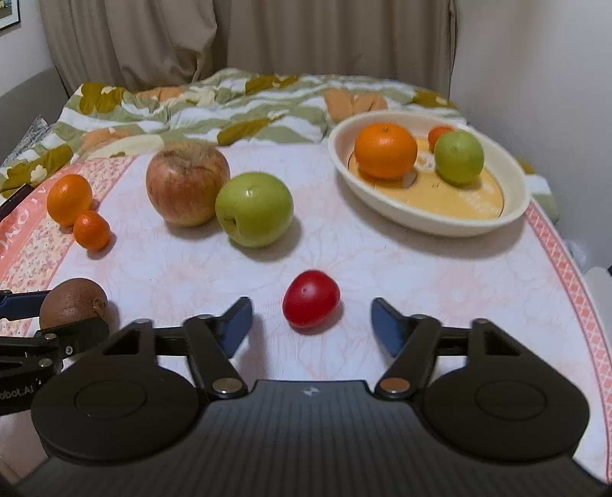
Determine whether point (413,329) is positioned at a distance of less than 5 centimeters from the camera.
no
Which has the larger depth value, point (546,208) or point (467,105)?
point (467,105)
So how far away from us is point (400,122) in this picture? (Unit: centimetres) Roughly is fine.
31
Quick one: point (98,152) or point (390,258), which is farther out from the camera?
point (98,152)
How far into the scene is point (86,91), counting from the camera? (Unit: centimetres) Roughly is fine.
80
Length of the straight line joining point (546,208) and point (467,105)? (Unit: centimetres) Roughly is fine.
82
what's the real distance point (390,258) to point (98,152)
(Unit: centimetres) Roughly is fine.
87
